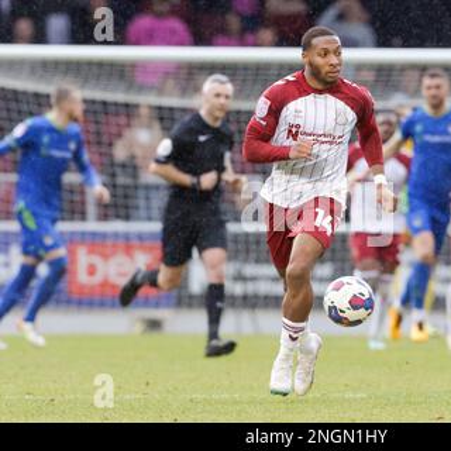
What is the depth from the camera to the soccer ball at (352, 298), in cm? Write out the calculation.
Edges: (323, 301), (375, 301)
True span across the line of sight ~ 30.5 cm
Apparent span = 375 - 323 = 52 px
Focal length ~ 1500 px
Distance = focal length * true span / apparent span = 1500 * 30.5 / 52 = 879.8 cm
